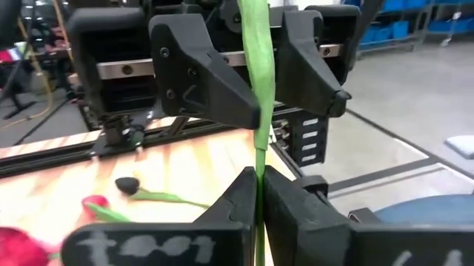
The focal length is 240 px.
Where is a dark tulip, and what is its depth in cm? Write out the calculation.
Location: (127, 184)
Opposite edges: (117, 186), (138, 186)
Size in the image = 138 − 117 = 21 px
Real size ≈ 3.9 cm
Depth = focal length × real size / size in the image = 240 × 3.9 / 21 = 44.6 cm
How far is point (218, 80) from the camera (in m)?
0.110
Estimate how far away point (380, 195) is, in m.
1.544
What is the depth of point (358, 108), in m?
2.675
